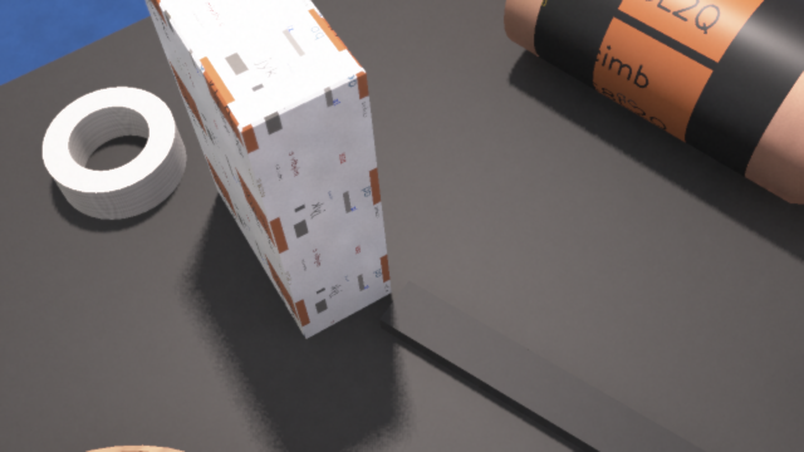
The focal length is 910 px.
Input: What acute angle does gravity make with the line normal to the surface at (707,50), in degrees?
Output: 42 deg
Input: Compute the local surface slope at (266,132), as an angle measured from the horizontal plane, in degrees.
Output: 90 deg
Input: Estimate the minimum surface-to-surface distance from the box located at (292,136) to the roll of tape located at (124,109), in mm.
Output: 17mm
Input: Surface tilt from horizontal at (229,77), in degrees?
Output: 0 deg
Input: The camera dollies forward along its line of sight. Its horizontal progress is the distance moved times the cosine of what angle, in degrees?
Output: 58 deg
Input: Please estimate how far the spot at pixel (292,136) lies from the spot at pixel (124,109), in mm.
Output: 156mm
